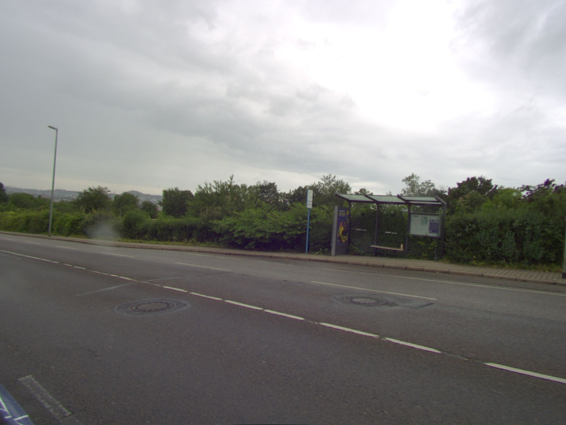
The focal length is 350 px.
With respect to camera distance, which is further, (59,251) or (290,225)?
(290,225)

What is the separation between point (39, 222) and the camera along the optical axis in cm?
3827

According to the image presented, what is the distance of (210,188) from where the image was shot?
29.1 metres

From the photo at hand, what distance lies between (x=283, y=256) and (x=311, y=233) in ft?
8.50

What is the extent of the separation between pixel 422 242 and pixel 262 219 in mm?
8162

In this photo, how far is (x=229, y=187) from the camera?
93.7ft

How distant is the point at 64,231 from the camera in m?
34.2

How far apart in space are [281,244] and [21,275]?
44.4ft

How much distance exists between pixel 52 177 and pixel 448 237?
3402 centimetres

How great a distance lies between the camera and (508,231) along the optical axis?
13.9 meters

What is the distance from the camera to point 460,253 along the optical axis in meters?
14.6

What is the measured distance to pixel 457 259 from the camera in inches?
577

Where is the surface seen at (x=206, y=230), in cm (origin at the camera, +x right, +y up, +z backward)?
(-498, -114, -2284)

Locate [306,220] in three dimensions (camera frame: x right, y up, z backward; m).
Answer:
(1.23, -0.40, -19.01)

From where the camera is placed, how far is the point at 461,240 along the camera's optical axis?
14.8 m

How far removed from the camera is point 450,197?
71.6 meters

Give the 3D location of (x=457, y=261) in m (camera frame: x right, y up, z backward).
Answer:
(7.11, -1.92, -14.61)

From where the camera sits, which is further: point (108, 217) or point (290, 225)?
point (108, 217)

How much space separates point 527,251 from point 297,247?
998cm

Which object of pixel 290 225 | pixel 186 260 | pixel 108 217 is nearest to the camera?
pixel 186 260

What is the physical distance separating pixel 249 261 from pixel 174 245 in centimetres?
957

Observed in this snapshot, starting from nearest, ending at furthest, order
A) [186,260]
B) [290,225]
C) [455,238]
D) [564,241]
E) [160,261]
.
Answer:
[160,261], [186,260], [564,241], [455,238], [290,225]

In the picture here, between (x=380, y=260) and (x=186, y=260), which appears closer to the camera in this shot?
(x=186, y=260)
